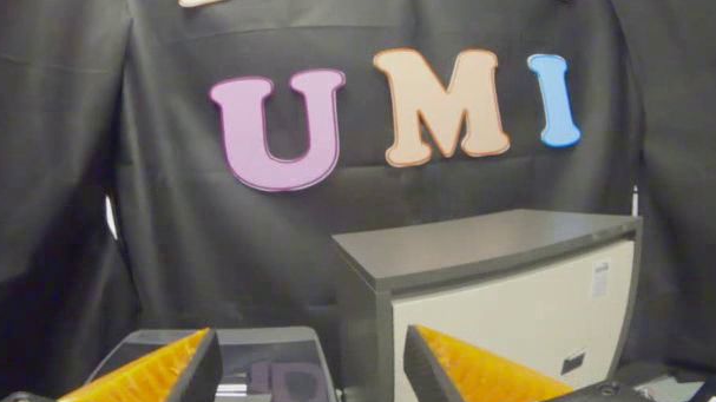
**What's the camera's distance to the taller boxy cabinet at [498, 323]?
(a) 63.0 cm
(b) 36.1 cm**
b

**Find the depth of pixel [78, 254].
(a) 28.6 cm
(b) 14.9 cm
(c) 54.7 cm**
c

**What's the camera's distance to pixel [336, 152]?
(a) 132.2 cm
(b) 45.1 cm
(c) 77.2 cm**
c

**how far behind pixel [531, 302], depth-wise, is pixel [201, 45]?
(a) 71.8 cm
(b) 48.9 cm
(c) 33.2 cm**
c

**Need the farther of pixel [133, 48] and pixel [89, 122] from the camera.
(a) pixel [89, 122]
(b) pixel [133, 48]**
b

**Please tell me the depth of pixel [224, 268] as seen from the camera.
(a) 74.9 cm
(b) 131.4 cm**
a

